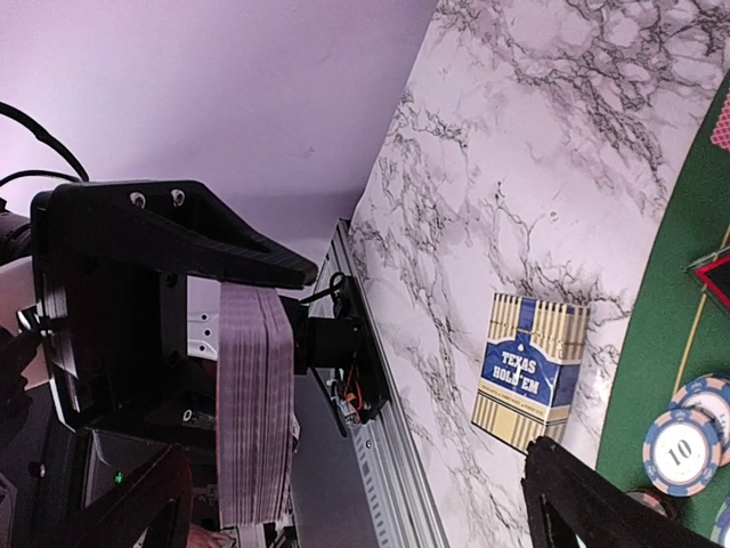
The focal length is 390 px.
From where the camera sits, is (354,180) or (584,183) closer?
(584,183)

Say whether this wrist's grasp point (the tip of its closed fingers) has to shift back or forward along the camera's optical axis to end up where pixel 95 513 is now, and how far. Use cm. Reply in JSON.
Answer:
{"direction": "back", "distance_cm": 3.8}

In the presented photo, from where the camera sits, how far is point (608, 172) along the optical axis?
0.187 m

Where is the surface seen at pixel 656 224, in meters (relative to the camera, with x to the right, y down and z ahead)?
(0.151, -0.023, 0.157)

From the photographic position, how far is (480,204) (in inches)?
11.80

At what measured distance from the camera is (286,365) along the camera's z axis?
8.2cm

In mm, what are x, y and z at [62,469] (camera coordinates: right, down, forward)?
(-3317, 2243, 3185)

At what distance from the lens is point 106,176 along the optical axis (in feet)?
1.601

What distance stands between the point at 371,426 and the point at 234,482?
1.219 ft

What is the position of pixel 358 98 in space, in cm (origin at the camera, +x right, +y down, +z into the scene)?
(0.4, -23.7, 50.8)

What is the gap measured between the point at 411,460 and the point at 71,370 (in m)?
0.310

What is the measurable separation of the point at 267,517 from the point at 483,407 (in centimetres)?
18.3

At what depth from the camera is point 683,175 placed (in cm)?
14.0

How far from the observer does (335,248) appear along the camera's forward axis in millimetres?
632

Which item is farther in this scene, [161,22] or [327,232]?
[327,232]

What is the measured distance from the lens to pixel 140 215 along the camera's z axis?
103 mm

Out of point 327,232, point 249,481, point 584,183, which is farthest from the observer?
point 327,232

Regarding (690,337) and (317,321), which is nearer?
(690,337)

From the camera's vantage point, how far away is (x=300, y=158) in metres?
0.552

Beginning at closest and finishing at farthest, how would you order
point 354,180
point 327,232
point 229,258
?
point 229,258 → point 354,180 → point 327,232

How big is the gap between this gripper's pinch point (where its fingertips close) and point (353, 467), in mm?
416

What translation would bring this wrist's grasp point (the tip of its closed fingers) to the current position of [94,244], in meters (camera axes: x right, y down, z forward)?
(-0.081, -0.060, 0.008)

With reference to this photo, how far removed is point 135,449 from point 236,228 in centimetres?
9.2

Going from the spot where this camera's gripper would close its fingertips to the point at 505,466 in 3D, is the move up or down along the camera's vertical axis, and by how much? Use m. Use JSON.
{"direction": "down", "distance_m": 0.080}

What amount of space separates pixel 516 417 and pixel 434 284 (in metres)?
0.163

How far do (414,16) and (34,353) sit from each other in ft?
1.729

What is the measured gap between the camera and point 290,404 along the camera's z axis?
0.275ft
